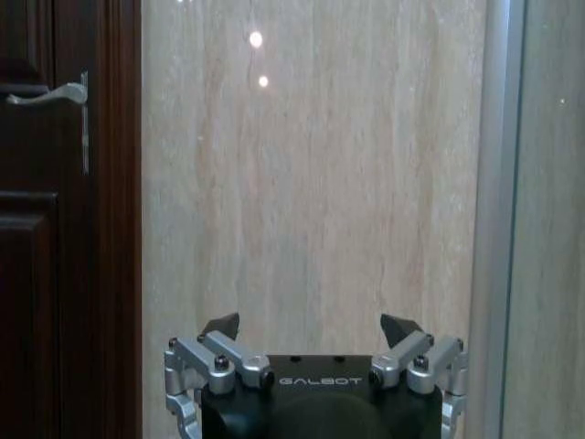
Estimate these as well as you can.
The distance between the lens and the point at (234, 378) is 5.0 inches.
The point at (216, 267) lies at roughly 17.2 inches from the camera.
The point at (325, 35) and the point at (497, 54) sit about 10.2 inches from each other.
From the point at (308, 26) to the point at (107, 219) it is 13.9 inches.
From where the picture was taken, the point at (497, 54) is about 17.2 inches away.
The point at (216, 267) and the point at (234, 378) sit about 12.8 inches from each other.
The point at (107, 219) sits 15.9 inches from the camera.
